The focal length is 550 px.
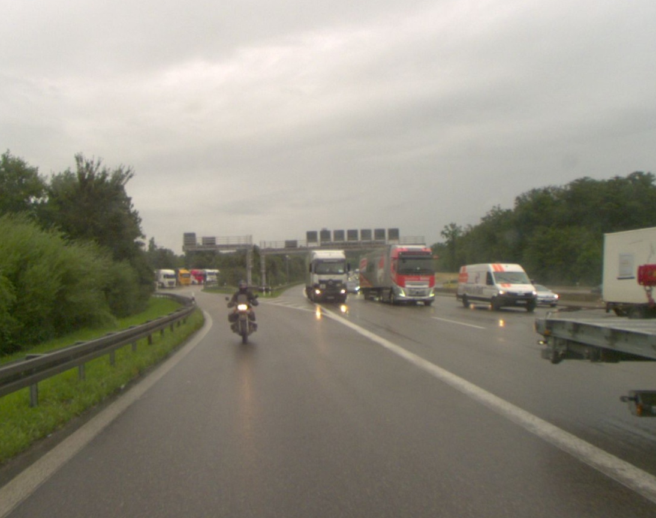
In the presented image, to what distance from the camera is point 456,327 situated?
62.8 ft

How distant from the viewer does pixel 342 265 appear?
41514mm

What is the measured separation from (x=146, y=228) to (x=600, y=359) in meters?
41.3

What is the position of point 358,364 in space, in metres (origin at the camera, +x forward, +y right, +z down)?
(11.02, 0.53, 2.11)

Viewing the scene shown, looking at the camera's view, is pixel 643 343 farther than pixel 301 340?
No

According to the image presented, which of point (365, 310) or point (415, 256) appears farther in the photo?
point (415, 256)

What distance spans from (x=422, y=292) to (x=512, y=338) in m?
19.7

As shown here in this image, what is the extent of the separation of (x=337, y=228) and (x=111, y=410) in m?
71.8

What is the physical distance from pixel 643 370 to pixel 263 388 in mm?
5371

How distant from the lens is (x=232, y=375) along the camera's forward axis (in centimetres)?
1014

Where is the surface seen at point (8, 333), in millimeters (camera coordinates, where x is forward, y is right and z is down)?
(16303, -10403, 2382)

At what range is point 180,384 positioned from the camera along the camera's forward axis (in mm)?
9298

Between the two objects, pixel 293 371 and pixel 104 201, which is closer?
pixel 293 371

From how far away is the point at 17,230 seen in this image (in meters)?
20.3

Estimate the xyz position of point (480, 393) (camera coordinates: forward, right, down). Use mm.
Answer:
(8023, 2089, 1922)

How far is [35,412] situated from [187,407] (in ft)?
6.68

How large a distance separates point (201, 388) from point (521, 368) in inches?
227

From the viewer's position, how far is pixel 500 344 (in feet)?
46.5

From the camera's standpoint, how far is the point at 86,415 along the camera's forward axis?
6.68 metres

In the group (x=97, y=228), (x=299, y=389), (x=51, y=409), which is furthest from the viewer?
(x=97, y=228)

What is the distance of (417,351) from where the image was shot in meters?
12.8

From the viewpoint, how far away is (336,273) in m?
40.5

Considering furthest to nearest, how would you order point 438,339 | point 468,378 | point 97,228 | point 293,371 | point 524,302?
1. point 97,228
2. point 524,302
3. point 438,339
4. point 293,371
5. point 468,378
